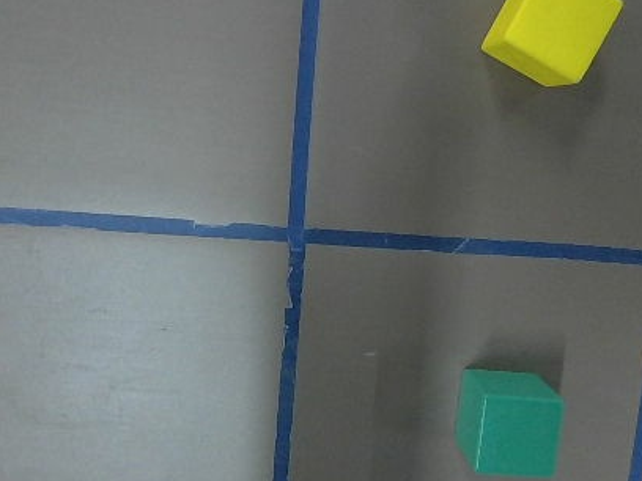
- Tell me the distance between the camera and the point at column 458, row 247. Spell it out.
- Forty-six centimetres.
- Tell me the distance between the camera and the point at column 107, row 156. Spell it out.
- Forty-three centimetres.
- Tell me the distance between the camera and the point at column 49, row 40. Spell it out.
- Forty-two centimetres.
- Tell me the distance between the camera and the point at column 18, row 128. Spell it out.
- Forty-three centimetres.
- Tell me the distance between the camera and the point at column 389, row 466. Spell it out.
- Forty-eight centimetres.
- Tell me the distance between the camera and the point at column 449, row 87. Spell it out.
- Forty-four centimetres.
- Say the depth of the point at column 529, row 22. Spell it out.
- Thirty-nine centimetres.
